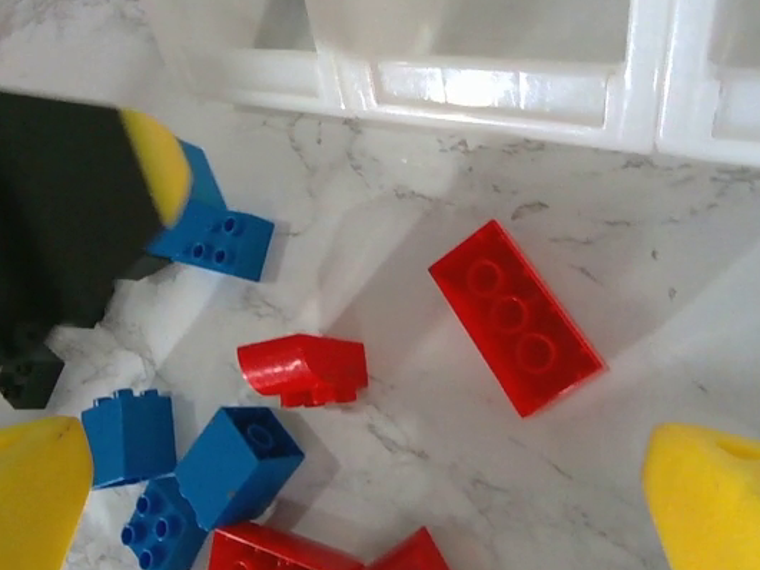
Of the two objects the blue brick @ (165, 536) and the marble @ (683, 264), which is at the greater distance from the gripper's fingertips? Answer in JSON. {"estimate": "blue brick"}
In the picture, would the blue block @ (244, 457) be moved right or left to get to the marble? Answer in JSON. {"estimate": "right"}
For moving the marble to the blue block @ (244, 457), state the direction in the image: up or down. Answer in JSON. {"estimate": "down"}
